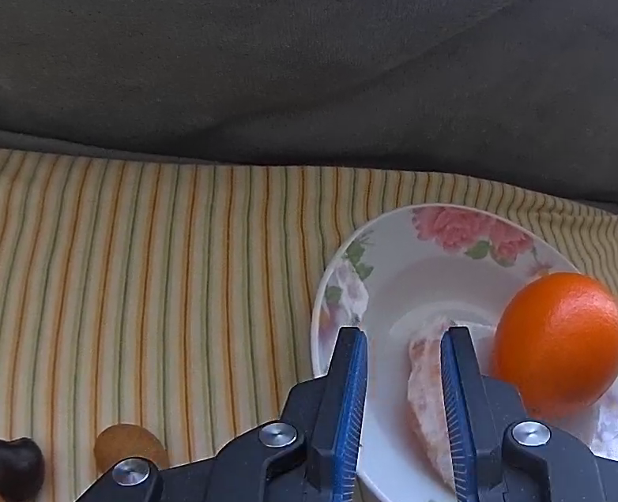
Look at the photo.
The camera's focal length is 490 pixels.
Q: Measure how much further back the surface at <294, 219> is relative to the surface at <387, 479>. In inches, please. No need to be exact.
A: 3 inches.
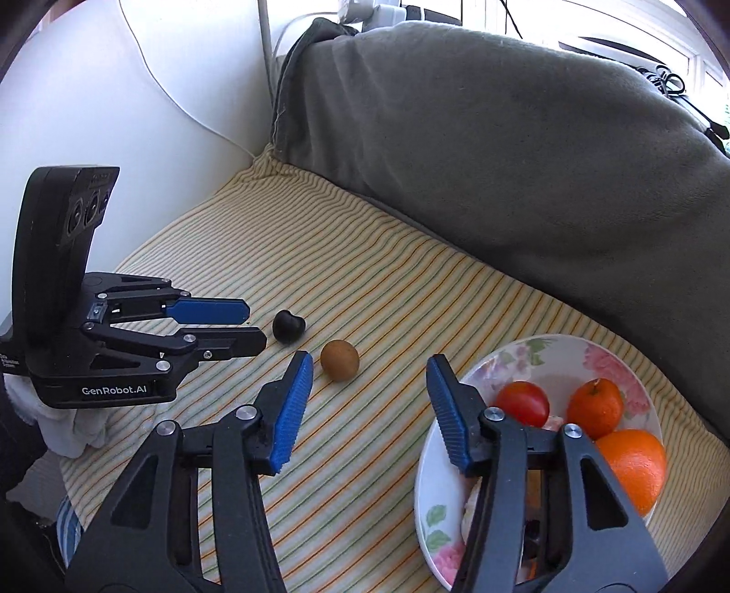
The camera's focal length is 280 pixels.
Q: Measure how much further back the surface at <312, 266> is relative to the surface at <510, 72>. In inches, please. No need to be exact.
A: 5 inches.
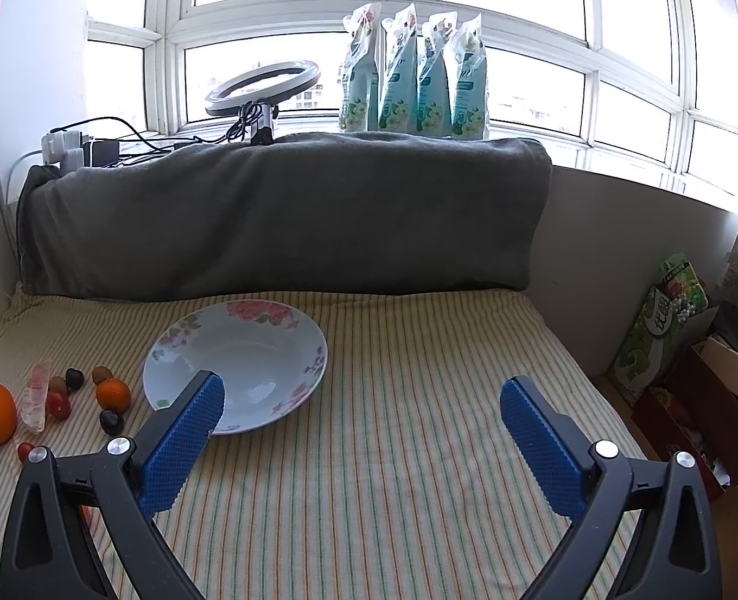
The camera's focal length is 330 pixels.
Q: Measure how much further back the surface at <539, 109> is relative to the surface at <556, 391>. In inches, please. No need to be exact.
A: 29 inches.
